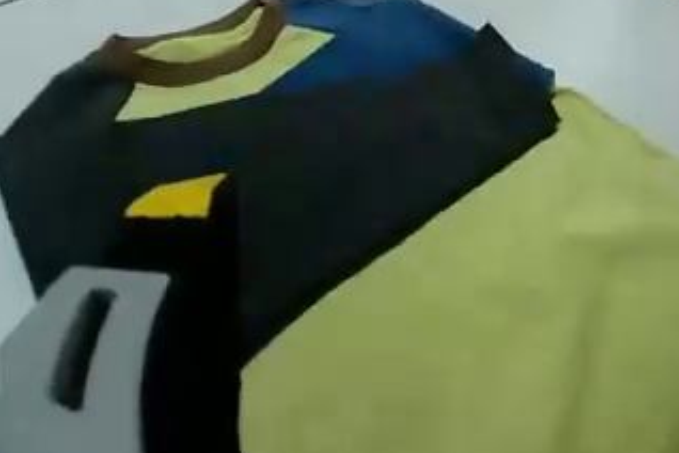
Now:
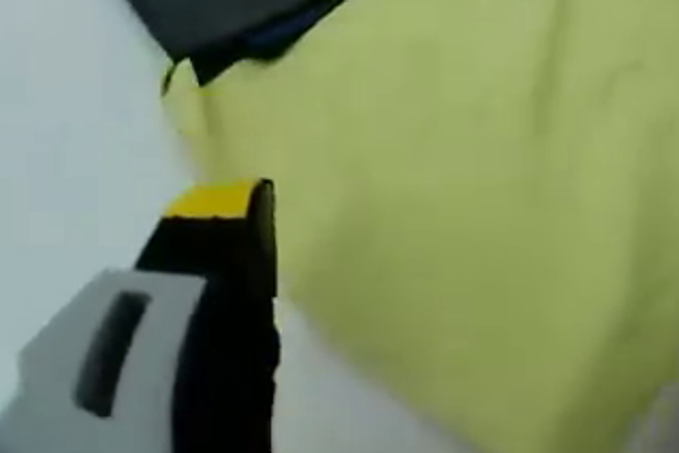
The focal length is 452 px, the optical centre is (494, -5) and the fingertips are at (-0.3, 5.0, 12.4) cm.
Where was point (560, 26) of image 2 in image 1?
[587, 360]
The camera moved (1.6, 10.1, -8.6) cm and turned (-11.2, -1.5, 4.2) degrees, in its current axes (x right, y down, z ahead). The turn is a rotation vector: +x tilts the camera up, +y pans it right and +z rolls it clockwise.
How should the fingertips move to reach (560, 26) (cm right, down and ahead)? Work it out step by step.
Same point in image 1: (587, 360)
Lens distortion: too large to triangulate
Depth by eye ≈ 25.2 cm
Right of the camera = (x - centre x) * depth / focal length = (560 - 494) * 25.2 / 452 = 3.7 cm
Down from the camera = (y - centre y) * depth / focal length = (26 - (-5)) * 25.2 / 452 = 1.7 cm
From the fingertips = (right, down, depth) - fingertips = (3.7, 1.7, 25.2) - (-0.3, 5.0, 12.4) = (4.0, -3.3, 12.8) cm
Is that point where the fingertips would close? no
